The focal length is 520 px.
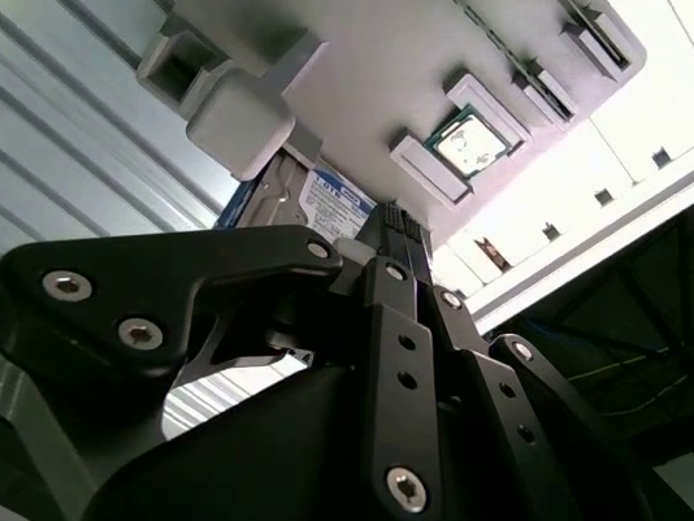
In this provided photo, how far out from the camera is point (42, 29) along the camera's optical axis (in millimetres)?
308

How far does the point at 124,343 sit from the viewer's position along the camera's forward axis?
0.07 m

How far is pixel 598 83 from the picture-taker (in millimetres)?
292

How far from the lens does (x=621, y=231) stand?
0.34 meters

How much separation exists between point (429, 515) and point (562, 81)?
290 millimetres

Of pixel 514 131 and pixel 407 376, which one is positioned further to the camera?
pixel 514 131

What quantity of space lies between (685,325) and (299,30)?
1410 mm

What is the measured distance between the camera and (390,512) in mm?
59

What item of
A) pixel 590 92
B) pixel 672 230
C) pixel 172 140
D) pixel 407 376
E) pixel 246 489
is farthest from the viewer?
pixel 672 230

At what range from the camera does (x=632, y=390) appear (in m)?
1.45

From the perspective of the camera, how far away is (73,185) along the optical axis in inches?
14.15

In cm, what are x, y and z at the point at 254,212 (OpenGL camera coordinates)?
(-4.1, 2.1, -22.8)

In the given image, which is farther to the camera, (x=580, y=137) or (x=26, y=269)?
(x=580, y=137)

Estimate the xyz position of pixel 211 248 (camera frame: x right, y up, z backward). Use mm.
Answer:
(-26, 2, -98)

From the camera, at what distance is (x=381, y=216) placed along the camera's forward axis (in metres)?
0.16

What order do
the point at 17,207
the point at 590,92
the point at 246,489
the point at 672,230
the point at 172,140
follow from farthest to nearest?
the point at 672,230 > the point at 17,207 > the point at 172,140 > the point at 590,92 > the point at 246,489

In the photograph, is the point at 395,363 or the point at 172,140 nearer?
the point at 395,363

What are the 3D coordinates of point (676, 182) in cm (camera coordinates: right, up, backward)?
(21.2, 5.0, -32.4)

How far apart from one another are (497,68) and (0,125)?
12.45 inches

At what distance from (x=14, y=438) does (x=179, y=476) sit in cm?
3.7

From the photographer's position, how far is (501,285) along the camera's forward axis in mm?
375

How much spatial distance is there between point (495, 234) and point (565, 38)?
0.13m

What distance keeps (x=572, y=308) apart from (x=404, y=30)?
117.0 centimetres
